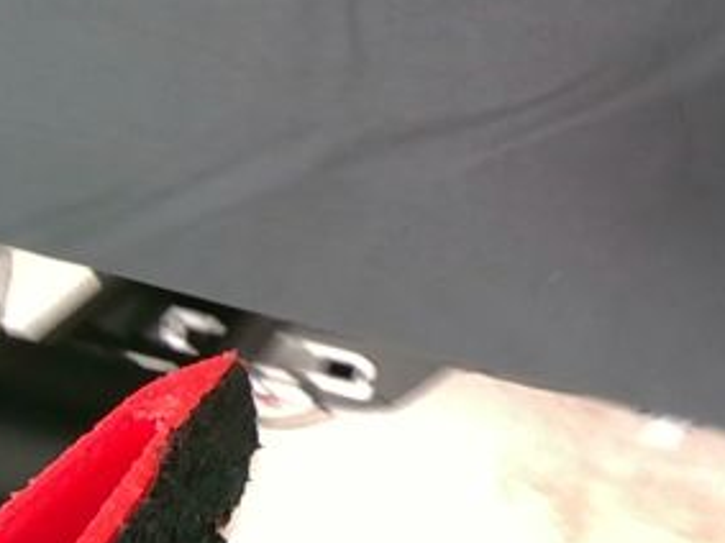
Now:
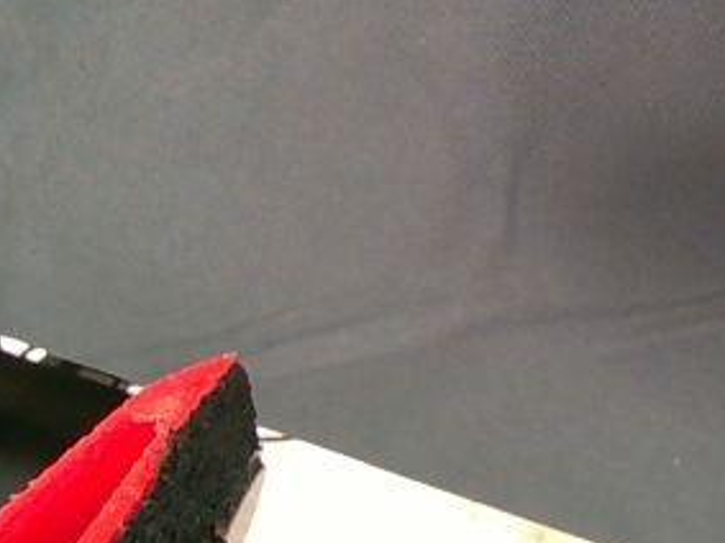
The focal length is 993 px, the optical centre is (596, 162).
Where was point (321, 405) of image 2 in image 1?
[218, 257]
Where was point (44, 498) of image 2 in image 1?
on the gripper
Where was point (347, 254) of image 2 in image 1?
[212, 94]
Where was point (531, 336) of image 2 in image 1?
[396, 159]
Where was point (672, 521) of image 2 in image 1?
[565, 341]
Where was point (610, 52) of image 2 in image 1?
out of view
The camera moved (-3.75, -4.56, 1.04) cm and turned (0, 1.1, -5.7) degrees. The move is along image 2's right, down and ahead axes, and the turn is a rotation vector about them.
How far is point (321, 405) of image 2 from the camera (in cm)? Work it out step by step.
In image 1: (218, 257)
Lens distortion: small
Without the rotation = (218, 257) rotated by (0, -1.1, 5.7) degrees = (188, 218)
Shift in y = 218 - 405 = -187 px
Pixels from centre = 218 - 162 = 56 px
Depth = (focal length * move down - pixels from centre * move ahead) / shift = (993 * (-4.56) - 56 * 1.04) / (-187) = (-4528.08 - 58.24) / (-187) = -4586.32 / (-187) = 24.5 cm
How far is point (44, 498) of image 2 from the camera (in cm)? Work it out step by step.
In image 1: it moves with the camera, so can't triangulate
Depth ~ 7.5 cm
